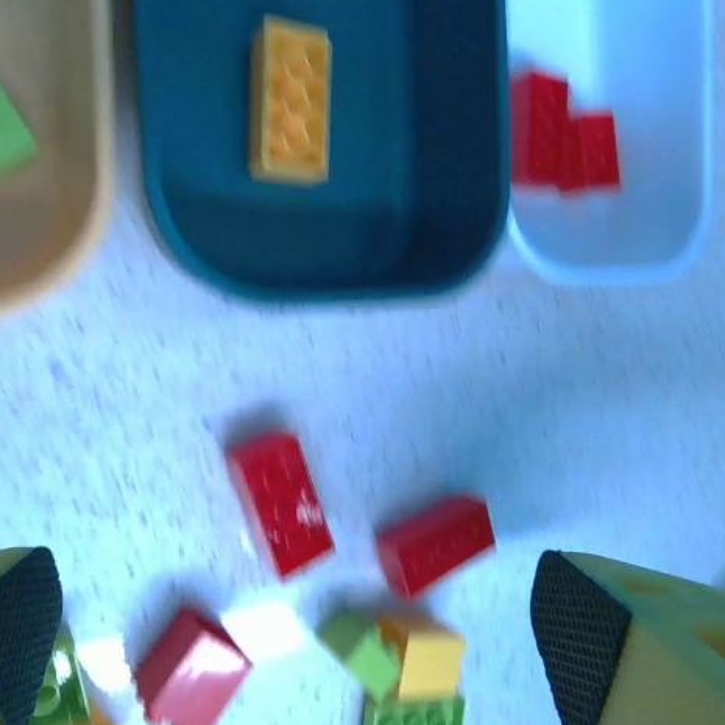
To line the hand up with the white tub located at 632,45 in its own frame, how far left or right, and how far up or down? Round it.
right: 21 centimeters; up: 8 centimeters

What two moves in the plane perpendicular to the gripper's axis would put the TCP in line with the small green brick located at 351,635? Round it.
right: 3 centimeters; down: 19 centimeters

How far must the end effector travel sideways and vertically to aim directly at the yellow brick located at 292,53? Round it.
left: 0 centimeters; up: 7 centimeters

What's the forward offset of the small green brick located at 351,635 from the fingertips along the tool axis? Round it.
14 centimeters

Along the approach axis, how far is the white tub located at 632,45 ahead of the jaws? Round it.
36 centimeters

